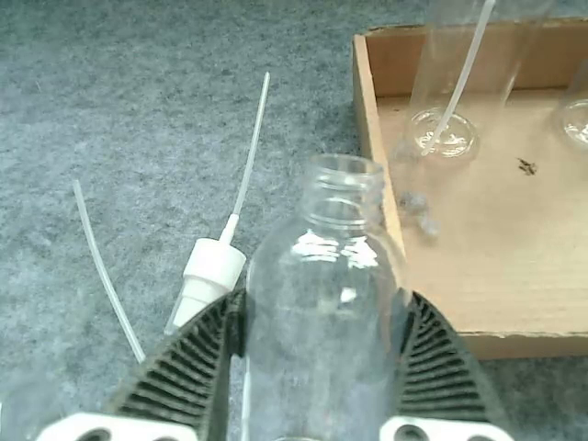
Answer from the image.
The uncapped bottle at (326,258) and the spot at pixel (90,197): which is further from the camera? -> The spot at pixel (90,197).
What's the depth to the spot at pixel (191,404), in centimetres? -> Approximately 8.6 cm.
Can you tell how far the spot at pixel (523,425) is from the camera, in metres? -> Approximately 0.153 m.
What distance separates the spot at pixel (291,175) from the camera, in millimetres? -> Approximately 216 mm.
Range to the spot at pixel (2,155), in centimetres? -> Approximately 23.2 cm.
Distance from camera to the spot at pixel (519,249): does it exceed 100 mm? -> Yes.
